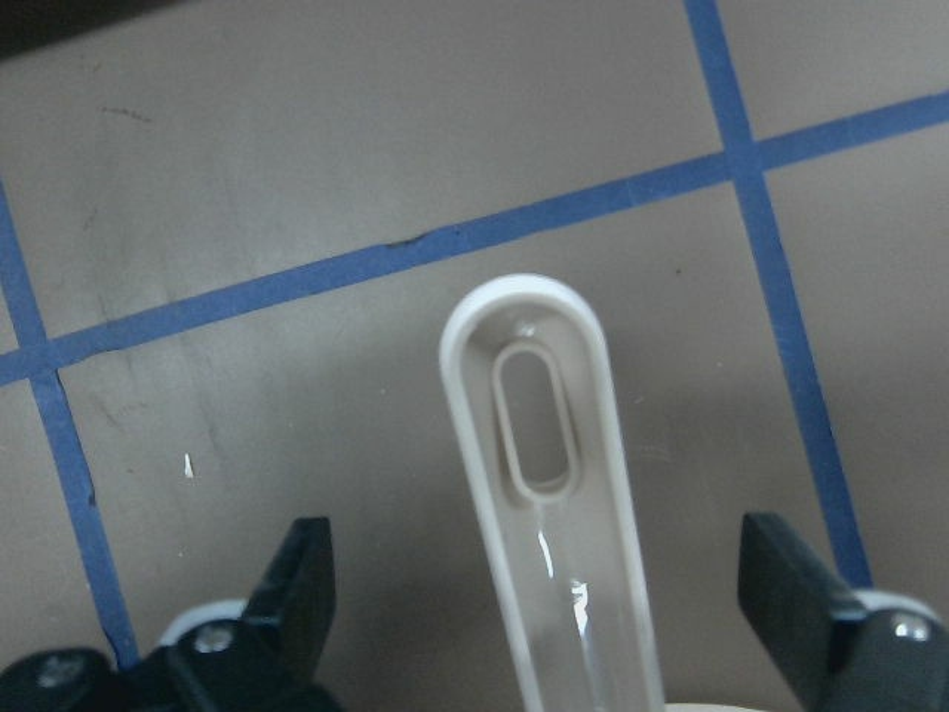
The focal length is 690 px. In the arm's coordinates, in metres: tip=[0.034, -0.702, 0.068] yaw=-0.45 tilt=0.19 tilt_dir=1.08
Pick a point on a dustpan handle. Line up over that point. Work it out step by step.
Dustpan handle: pixel (541, 447)
Where the gripper would land: (525, 470)
Offset right in the image: about 0.005 m
Offset up in the image: about 0.007 m
Image right, in the arm's axes = (cos(yaw), sin(yaw)) = (cos(-0.45), sin(-0.45)) = (0.900, -0.435)
Image up, in the arm's axes = (-sin(yaw), cos(yaw)) = (0.435, 0.900)
Move = offset right * image right + offset up * image up = 0.005 * (0.900, -0.435) + 0.007 * (0.435, 0.900) = (0.008, 0.004) m
Goal = tip + move = (0.034, -0.702) + (0.008, 0.004) = (0.042, -0.698) m
Length of the move = sqrt(0.008^2 + 0.004^2) = 0.009 m
Already lined up (within 0.02 m)? 0.009 < 0.02, so yes
